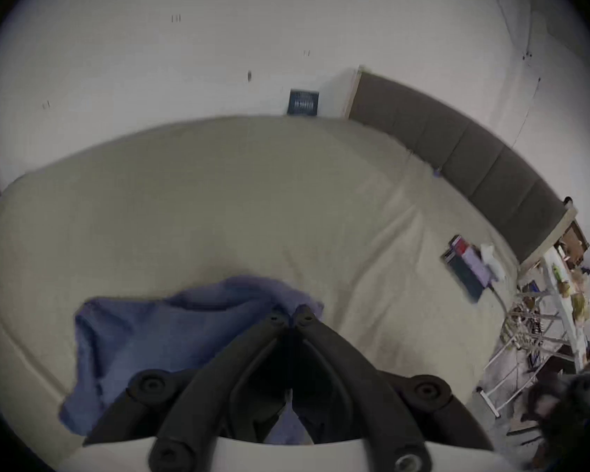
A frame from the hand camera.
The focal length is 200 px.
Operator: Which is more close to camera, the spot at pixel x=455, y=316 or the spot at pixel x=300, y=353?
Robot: the spot at pixel x=300, y=353
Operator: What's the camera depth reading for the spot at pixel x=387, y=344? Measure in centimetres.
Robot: about 23.8 centimetres
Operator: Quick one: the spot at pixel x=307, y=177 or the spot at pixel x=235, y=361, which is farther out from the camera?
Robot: the spot at pixel x=307, y=177
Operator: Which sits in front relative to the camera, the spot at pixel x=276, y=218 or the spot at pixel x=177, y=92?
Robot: the spot at pixel x=276, y=218
